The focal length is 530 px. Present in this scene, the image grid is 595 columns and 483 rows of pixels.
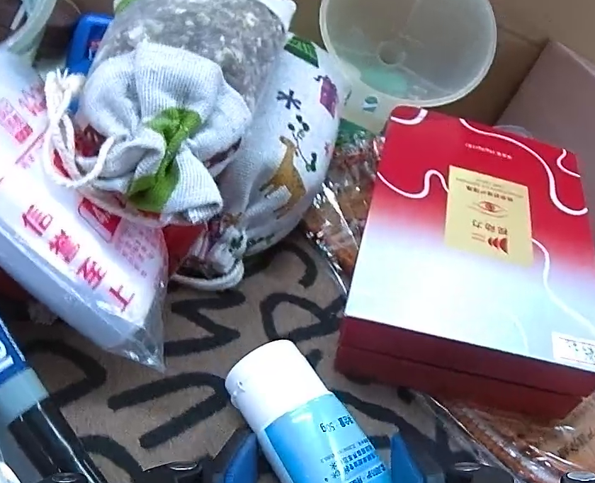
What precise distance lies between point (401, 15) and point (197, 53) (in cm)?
15.4

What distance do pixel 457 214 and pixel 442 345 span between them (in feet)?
0.204

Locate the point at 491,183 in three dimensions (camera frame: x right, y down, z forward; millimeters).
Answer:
(87, -28, 228)

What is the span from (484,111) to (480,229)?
0.202 metres

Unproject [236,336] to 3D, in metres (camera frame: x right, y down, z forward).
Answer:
(-0.023, 0.036, 0.200)

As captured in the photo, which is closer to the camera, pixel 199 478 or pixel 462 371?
pixel 199 478

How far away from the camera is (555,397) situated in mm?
181

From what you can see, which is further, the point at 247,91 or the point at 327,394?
the point at 247,91

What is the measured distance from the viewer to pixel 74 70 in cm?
24.8

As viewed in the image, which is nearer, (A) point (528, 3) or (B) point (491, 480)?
(B) point (491, 480)

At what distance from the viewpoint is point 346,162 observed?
26.2cm

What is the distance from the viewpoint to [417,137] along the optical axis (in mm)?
246

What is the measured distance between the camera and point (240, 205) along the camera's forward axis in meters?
0.210

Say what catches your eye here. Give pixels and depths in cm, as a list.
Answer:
- biscuit packet (548,440): 18.9 cm
- red gift box (484,255): 19.9 cm

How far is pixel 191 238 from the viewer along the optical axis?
0.631ft

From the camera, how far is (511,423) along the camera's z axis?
19.3 centimetres

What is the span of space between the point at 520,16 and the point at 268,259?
0.818ft

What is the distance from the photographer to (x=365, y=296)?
0.597 feet
